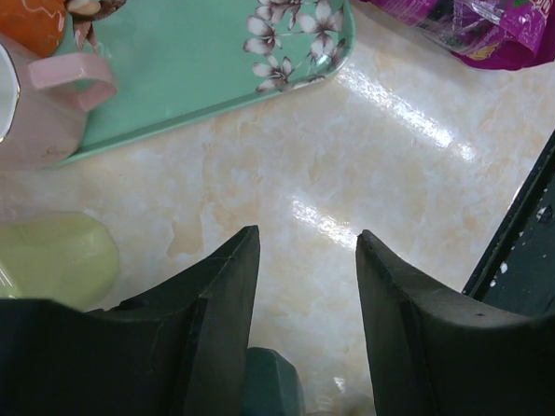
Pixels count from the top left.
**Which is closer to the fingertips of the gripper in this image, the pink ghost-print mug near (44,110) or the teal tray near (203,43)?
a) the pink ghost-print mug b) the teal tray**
a

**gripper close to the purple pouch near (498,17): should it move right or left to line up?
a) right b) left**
a

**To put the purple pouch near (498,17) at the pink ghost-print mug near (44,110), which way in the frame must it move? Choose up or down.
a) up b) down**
b

